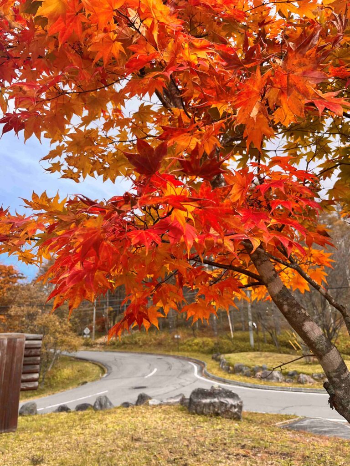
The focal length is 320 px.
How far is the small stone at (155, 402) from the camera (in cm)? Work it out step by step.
Edges: (148, 403), (161, 402)
Real span ≈ 31.6 cm
Span in the image = sqrt((161 - 148)^2 + (403 - 402)^2) = 13 px
Depth = focal length * real span / span in the image = 320 * 31.6 / 13 = 777.8 cm
